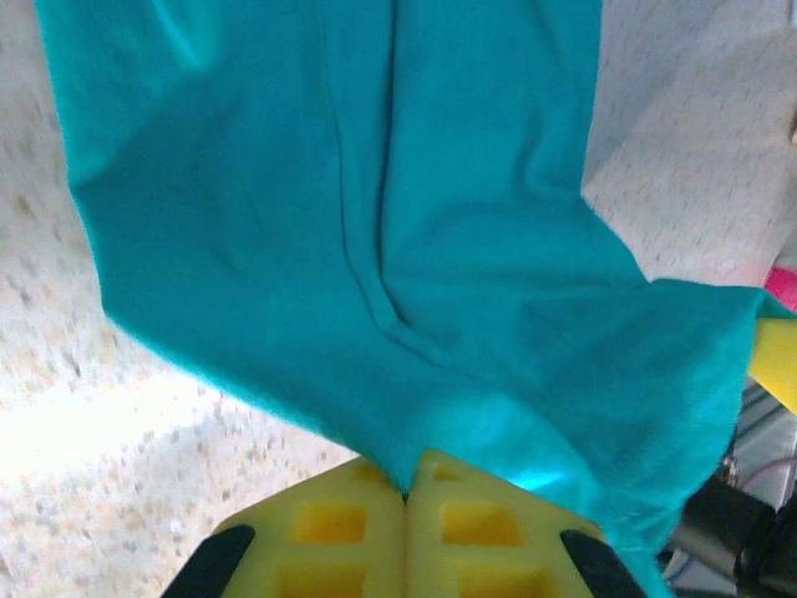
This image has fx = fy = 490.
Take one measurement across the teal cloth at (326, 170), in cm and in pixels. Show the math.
Actual span: about 23.0 cm
Edges: (46, 50), (750, 352)
Apparent span = sqrt((750 - 46)^2 + (352 - 50)^2) = 766 px
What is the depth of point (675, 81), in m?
0.276
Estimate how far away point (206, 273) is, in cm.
15.5
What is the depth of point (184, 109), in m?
0.141
